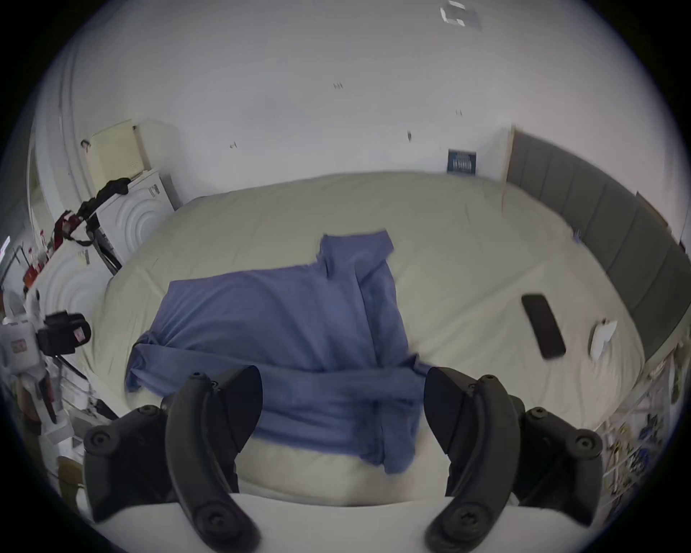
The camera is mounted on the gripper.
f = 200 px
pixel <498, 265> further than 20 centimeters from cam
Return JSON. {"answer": true}
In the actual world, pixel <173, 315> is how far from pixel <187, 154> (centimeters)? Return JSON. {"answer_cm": 120.8}
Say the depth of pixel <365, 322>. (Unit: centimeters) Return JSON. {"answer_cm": 32.0}
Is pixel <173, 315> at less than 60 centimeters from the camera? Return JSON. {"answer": true}
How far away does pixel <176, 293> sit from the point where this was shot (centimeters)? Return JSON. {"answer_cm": 41.9}
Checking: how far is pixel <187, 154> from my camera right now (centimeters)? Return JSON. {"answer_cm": 90.7}
